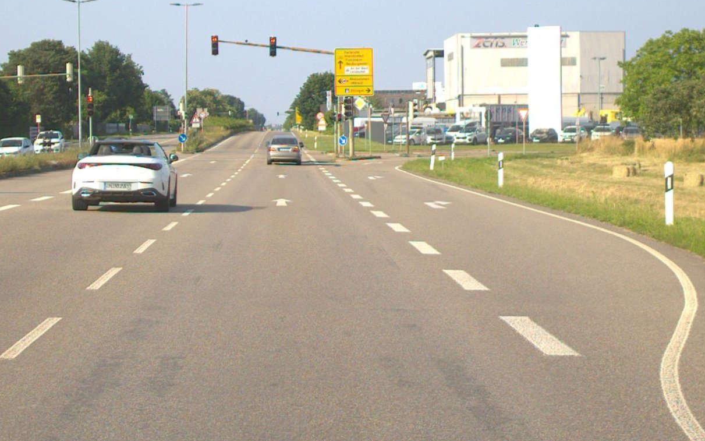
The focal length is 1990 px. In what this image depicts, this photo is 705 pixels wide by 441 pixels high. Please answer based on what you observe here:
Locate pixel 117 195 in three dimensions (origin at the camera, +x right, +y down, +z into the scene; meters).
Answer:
(-4.35, -0.46, 36.92)

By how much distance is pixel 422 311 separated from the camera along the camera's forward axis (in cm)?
1735

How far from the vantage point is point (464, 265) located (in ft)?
77.1

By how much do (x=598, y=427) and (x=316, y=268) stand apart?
1224cm

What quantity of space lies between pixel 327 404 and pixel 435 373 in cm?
165

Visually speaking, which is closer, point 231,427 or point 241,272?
point 231,427

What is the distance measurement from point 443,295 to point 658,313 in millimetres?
2334

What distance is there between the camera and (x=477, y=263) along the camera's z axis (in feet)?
77.9

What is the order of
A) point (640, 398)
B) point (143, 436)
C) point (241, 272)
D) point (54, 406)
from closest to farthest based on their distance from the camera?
point (143, 436), point (54, 406), point (640, 398), point (241, 272)

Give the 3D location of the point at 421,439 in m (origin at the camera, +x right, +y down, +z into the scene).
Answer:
(0.34, 1.08, 9.99)

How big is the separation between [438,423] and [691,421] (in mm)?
1383

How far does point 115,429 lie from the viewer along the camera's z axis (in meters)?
10.2

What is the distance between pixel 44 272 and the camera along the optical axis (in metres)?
21.1

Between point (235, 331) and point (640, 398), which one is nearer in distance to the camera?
point (640, 398)

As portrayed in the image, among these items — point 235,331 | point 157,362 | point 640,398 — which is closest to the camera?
point 640,398

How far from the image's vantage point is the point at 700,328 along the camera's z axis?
16217 millimetres

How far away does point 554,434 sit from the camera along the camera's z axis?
1034 cm

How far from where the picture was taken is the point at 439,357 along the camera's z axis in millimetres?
13810

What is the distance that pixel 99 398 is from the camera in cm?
1136

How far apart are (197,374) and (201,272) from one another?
9.26 m

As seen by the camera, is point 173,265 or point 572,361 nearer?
point 572,361

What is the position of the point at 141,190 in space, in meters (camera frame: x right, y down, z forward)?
(-3.91, -0.55, 36.82)

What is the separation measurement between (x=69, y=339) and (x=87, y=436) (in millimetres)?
4402
